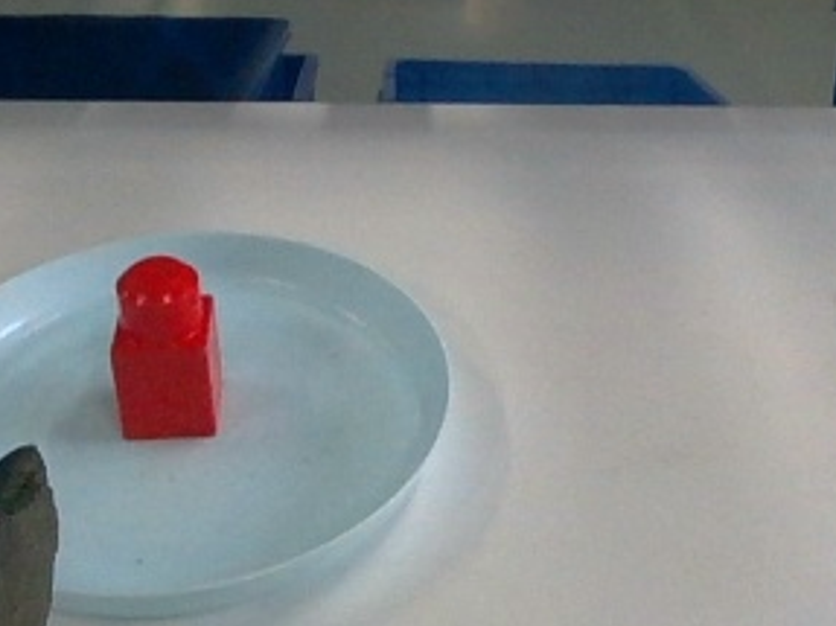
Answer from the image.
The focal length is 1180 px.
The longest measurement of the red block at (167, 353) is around 0.061 metres.
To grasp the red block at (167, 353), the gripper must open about 0.032 metres.
